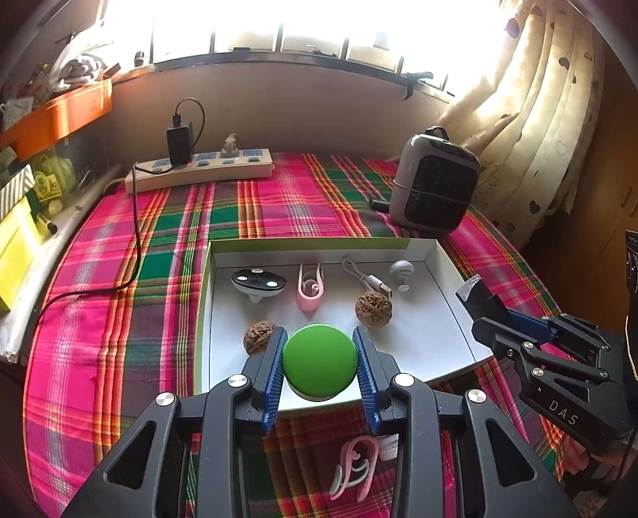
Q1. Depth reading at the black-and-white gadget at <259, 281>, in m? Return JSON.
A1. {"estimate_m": 0.198}

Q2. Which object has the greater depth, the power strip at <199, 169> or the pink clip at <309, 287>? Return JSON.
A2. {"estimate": "power strip"}

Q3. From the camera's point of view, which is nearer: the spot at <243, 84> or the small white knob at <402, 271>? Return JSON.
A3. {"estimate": "small white knob at <402, 271>"}

